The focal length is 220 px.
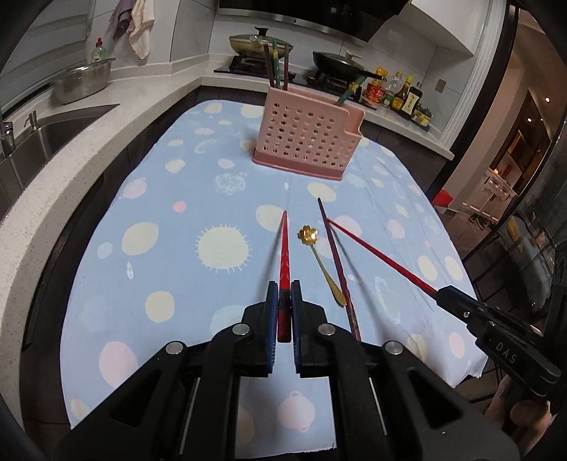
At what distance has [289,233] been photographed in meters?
0.30

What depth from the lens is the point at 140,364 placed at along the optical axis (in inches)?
5.54

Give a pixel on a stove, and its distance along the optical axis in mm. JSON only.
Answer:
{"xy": [241, 64], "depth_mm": 807}

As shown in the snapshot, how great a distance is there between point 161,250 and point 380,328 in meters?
0.28

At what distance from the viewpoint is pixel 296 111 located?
314mm

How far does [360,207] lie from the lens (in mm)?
382

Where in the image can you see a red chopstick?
(284, 248)

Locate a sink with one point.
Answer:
(43, 138)

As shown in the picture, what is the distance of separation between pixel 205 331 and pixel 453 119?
1.46m

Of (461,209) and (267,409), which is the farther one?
(461,209)

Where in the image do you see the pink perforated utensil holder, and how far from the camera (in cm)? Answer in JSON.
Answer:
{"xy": [307, 137], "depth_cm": 35.0}

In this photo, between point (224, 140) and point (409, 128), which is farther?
point (409, 128)

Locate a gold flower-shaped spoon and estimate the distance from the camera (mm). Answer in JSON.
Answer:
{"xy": [321, 261], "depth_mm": 280}

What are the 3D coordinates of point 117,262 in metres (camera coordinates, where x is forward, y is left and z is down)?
(0.197, 0.193, 0.038)

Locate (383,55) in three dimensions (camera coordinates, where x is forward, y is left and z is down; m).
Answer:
(0.975, -0.652, -1.143)

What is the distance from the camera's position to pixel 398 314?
0.819 ft

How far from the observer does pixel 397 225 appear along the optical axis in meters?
0.38

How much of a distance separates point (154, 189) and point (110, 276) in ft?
0.48

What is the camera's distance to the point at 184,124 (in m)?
0.44

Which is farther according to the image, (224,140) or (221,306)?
(224,140)

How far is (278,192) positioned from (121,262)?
25.4 centimetres

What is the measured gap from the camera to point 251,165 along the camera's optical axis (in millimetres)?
381
